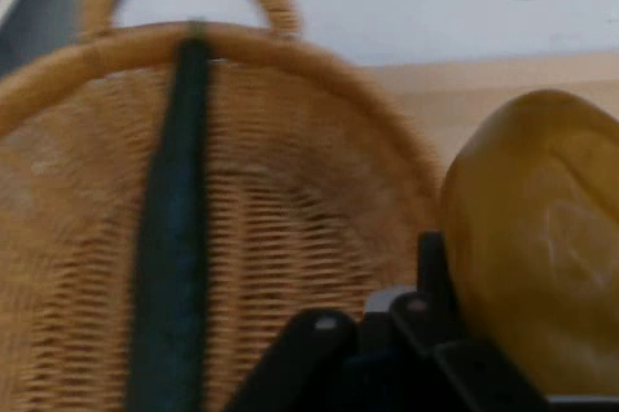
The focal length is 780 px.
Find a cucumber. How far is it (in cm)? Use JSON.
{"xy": [163, 394], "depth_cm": 32.0}
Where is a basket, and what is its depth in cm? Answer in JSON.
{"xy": [324, 180], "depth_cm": 40.2}
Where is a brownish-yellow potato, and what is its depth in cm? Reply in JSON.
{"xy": [569, 255], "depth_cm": 14.0}
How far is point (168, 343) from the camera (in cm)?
32.8
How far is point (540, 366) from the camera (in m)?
0.136
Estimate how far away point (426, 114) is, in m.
0.450
